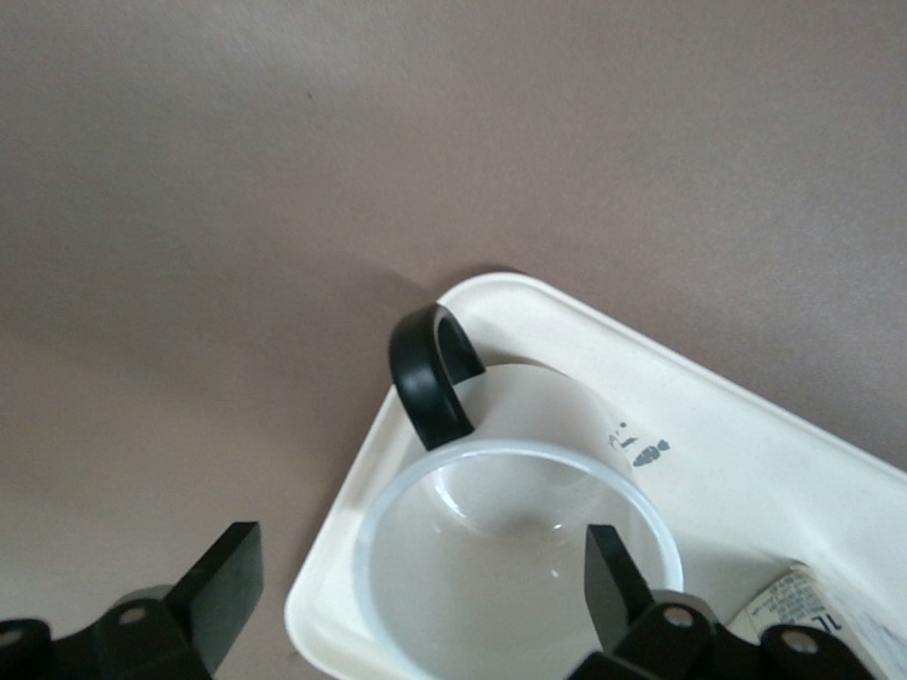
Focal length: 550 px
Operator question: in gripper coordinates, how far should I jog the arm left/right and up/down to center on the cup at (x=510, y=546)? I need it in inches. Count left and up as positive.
-1.3, -1.2
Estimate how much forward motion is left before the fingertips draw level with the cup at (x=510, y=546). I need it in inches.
2.7
